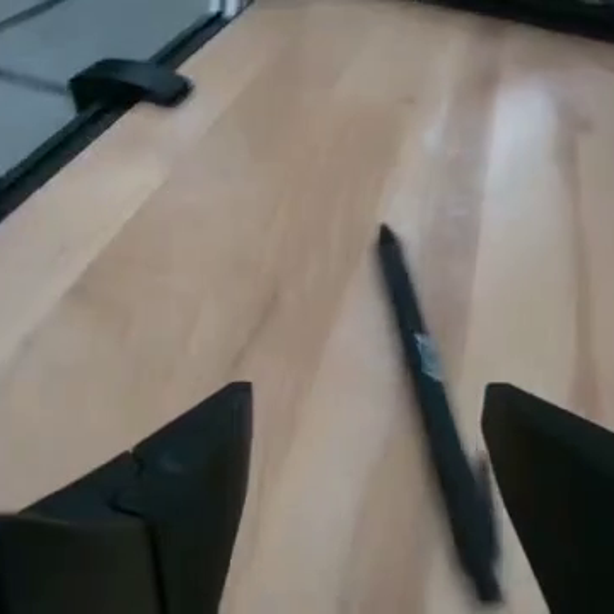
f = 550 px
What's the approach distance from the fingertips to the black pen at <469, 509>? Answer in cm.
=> The black pen at <469, 509> is 2.7 cm ahead.
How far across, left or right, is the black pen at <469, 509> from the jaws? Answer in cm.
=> Roughly 3.3 cm right.
